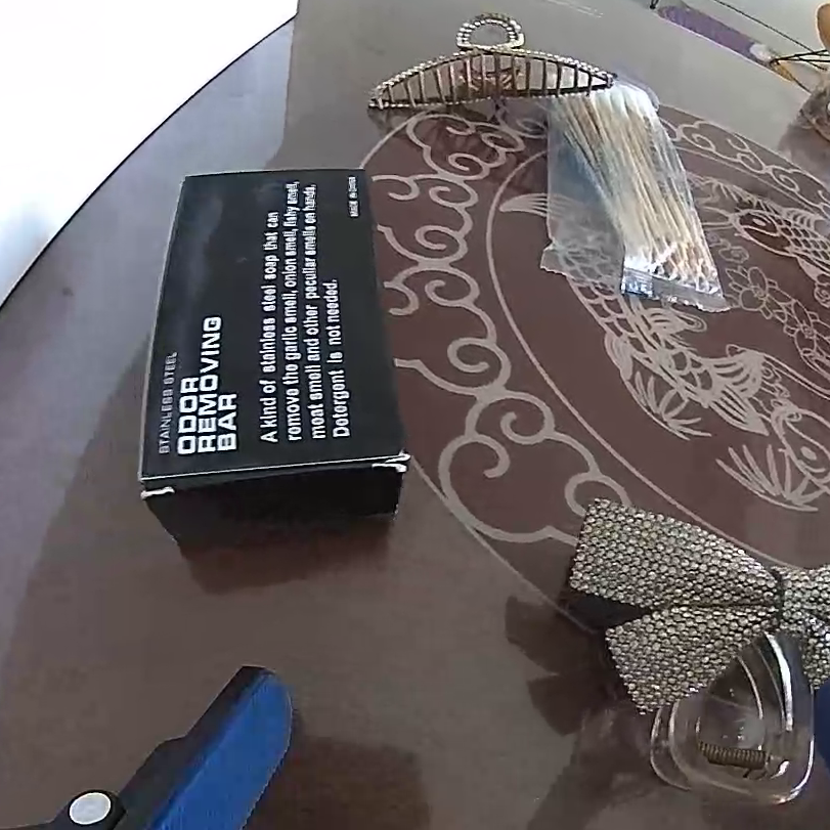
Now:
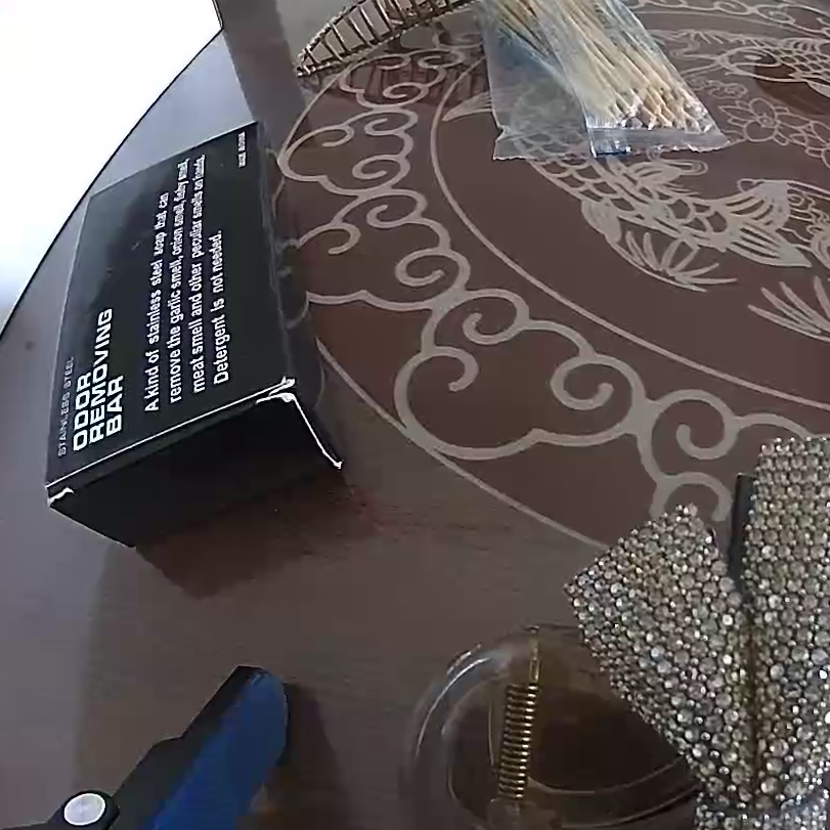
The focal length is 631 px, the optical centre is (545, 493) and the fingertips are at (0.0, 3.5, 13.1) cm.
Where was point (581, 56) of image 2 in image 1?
[631, 194]
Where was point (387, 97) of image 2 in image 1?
[451, 165]
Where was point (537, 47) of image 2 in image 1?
[595, 169]
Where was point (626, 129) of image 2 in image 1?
[653, 275]
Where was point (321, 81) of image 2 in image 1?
[390, 120]
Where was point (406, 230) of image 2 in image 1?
[460, 313]
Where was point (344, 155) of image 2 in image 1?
[408, 212]
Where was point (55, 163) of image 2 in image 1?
[124, 113]
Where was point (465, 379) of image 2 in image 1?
[498, 469]
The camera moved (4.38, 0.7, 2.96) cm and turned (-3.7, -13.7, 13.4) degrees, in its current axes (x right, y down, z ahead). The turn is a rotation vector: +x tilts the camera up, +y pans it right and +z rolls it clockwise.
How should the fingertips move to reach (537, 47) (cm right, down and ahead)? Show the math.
In image 1: (595, 169)
Lens distortion: large, but it has little effect on this depth
Corrected for the turn = (595, 169) rotated by (3.7, 13.7, -13.4) degrees = (667, 82)
Shift in x = 667 - 537 = 130 px
Pixels from centre = 667 - 545 = 122 px
Depth = (focal length × move right - pixels from centre × move ahead) / shift = (631 × 4.38 - 122 × 2.96) / 130 = (2763.78 - 361.12) / 130 = 2402.66 / 130 = 18.5 cm
Right of the camera ≈ -0.3 cm
Down from the camera ≈ -16.0 cm
From the fingertips = (right, down, depth) - fingertips = (-0.3, -16.0, 18.5) - (0.0, 3.5, 13.1) = (-0.3, -19.5, 5.4) cm
Would closing now pinch that exact spot? no
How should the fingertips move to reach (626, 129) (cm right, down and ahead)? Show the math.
In image 1: (653, 275)
Lens distortion: large, but it has little effect on this depth
Corrected for the turn = (653, 275) rotated by (3.7, 13.7, -13.4) degrees = (756, 173)
Shift in x = 756 - 626 = 130 px
Pixels from centre = 756 - 545 = 211 px
Depth = (focal length × move right - pixels from centre × move ahead) / shift = (631 × 4.38 - 211 × 2.96) / 130 = (2763.78 - 624.56) / 130 = 2139.22 / 130 = 16.5 cm
Right of the camera ≈ 2.4 cm
Down from the camera ≈ -10.9 cm
From the fingertips = (right, down, depth) - fingertips = (2.4, -10.9, 16.5) - (0.0, 3.5, 13.1) = (2.4, -14.4, 3.4) cm
Would closing now pinch that exact spot? no
